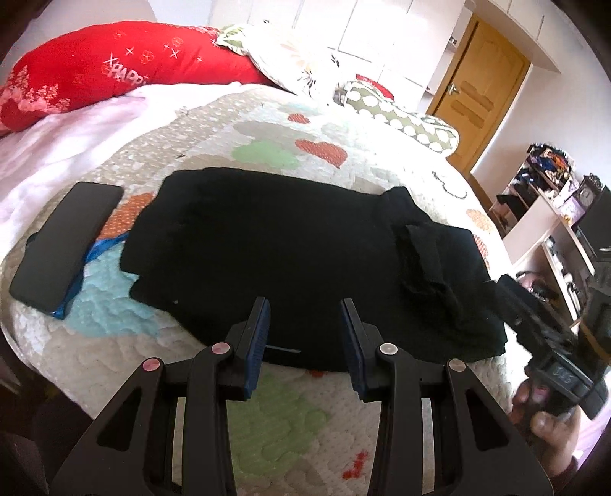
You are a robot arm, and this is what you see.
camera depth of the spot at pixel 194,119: 338 mm
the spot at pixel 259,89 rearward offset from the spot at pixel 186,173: 343 mm
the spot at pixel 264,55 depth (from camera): 489 mm
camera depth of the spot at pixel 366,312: 173 mm
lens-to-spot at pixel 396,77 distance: 1543 mm
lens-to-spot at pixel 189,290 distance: 137 mm
